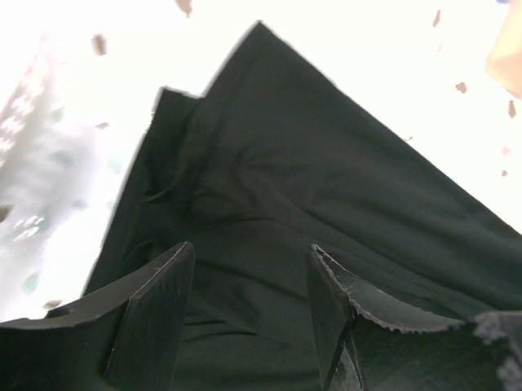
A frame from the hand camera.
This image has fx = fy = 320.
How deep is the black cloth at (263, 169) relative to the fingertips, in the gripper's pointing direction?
83 millimeters.
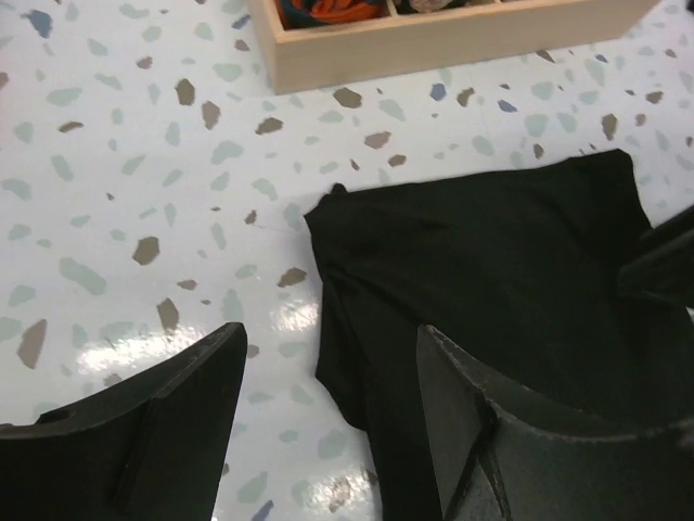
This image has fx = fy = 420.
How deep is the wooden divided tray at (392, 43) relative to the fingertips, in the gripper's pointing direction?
214 millimeters.
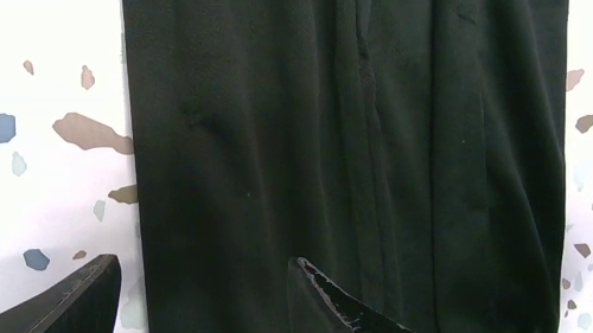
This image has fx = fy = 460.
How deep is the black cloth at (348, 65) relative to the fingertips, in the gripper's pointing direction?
92 millimeters.
